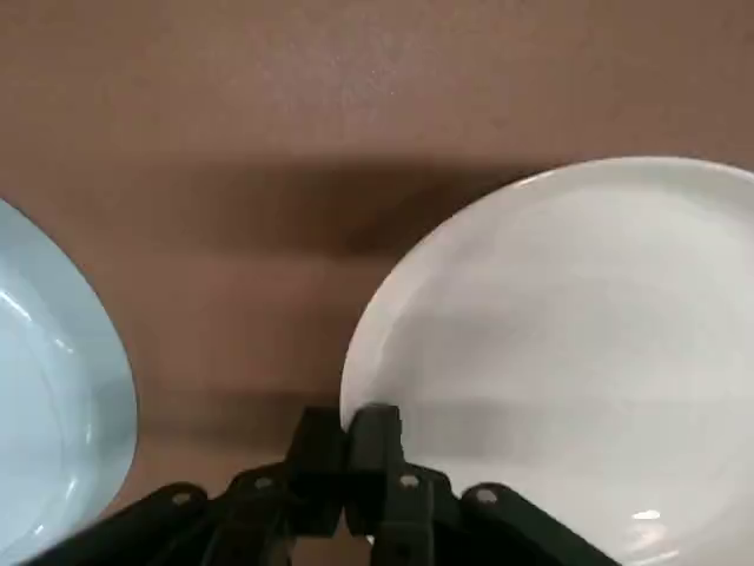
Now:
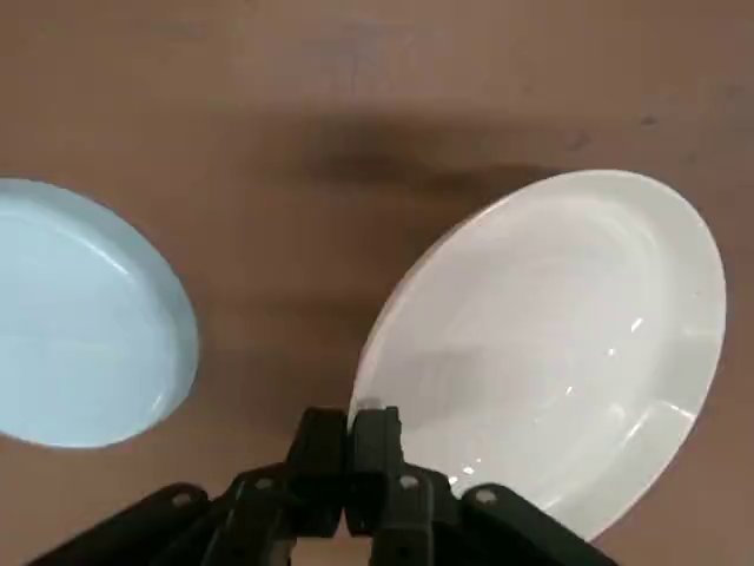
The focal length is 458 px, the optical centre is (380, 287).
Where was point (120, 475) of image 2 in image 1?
out of view
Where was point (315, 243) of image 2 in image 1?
[313, 228]
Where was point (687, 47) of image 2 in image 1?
out of view
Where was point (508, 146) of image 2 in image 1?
[644, 41]
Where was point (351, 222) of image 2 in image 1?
[374, 189]
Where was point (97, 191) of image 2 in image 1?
out of view
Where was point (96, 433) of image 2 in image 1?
out of view
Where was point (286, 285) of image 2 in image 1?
[268, 303]
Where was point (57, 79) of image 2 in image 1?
out of view
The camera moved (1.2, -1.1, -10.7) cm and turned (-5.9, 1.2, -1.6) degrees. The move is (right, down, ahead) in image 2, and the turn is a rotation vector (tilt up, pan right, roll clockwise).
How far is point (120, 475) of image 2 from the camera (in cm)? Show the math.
In image 1: out of view, so can't triangulate
Depth by eye ≈ 33.6 cm
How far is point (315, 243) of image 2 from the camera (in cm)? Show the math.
In image 1: (313, 228)
Lens distortion: small
Corrected for the turn = (313, 228) rotated by (5.9, -1.2, 1.6) degrees = (304, 177)
Shift in y = 177 − 243 = -66 px
Pixels from centre = 177 − 287 = -110 px
Depth = (focal length × move down − pixels from centre × move ahead) / shift = (458 × (-1.1) − (-110) × (-10.7)) / (-66) = (-503.8 − 1177) / (-66) = -1680.8 / (-66) = 25.5 cm
